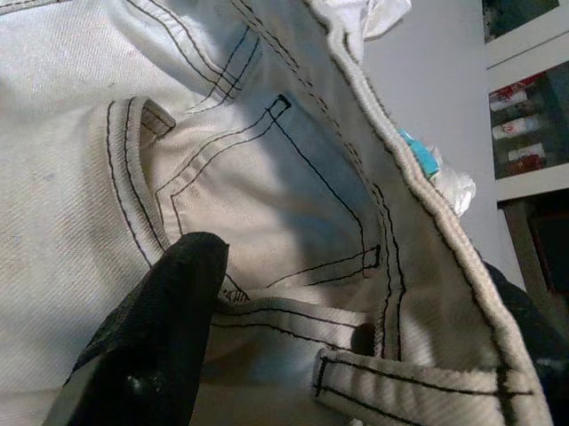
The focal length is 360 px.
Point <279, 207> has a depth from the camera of 121 millimeters.
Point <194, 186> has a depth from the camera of 126 millimeters.
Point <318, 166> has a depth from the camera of 112 millimeters.
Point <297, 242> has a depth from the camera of 118 millimeters.
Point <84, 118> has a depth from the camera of 106 millimeters.
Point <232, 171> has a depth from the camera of 123 millimeters.
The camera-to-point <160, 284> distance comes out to 72 millimeters.
